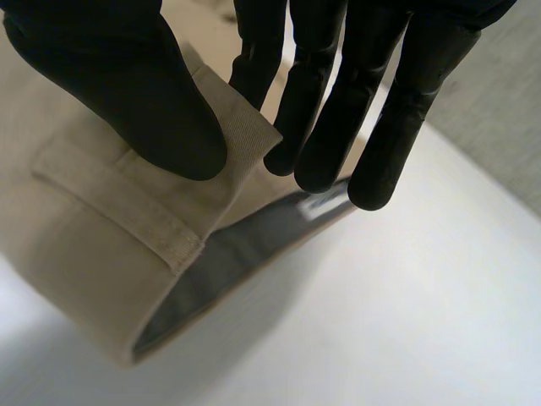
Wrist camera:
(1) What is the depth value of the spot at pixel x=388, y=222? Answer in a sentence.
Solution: The spot at pixel x=388, y=222 lies at roughly 29.8 centimeters from the camera.
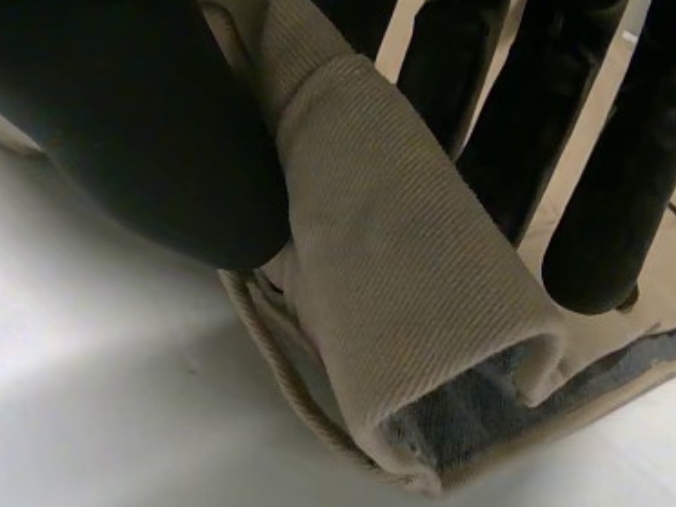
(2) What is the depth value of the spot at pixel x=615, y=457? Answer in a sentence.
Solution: The spot at pixel x=615, y=457 lies at roughly 17.2 centimeters from the camera.
